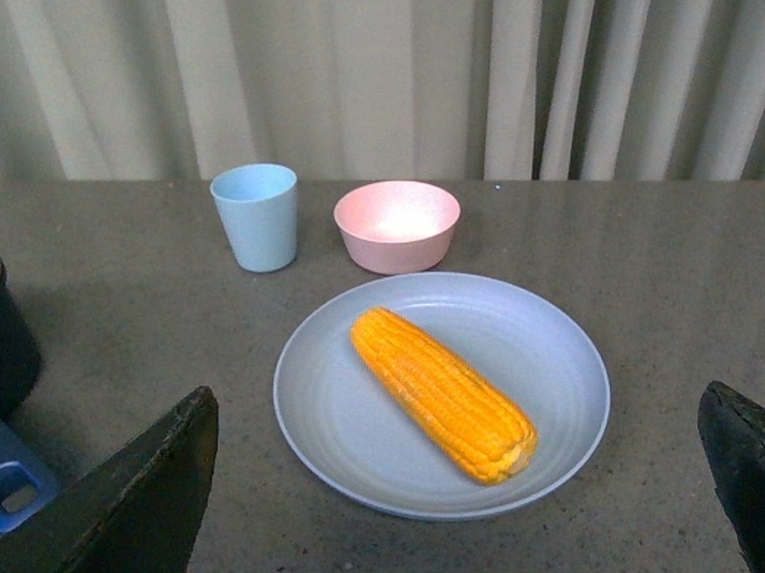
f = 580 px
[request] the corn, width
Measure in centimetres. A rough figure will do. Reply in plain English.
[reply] Just about 5 cm.
